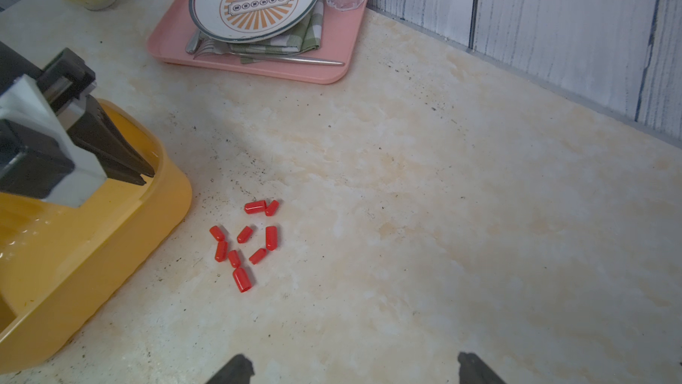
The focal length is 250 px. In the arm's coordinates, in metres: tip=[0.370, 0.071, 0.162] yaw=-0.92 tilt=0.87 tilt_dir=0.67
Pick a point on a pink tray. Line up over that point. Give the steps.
Pink tray: at (344, 33)
Spot straight below the gripper: (361, 341)
Error right in the image ≈ -0.026 m
Error up in the image ≈ 0.388 m
Image right, in the arm's axes = (cos(yaw), sin(yaw)) = (cos(-0.92), sin(-0.92)) = (0.606, -0.796)
Image up, in the arm's axes = (-sin(yaw), cos(yaw)) = (0.796, 0.606)
Move = error right * image right + error up * image up = -0.026 * (0.606, -0.796) + 0.388 * (0.796, 0.606) = (0.293, 0.256) m
Goal = tip + move = (0.370, 0.071) + (0.293, 0.256) = (0.663, 0.327) m
Length of the move = sqrt(0.293^2 + 0.256^2) = 0.389 m
Lined up before moving (within 0.02 m)? 0.389 >= 0.02, so no
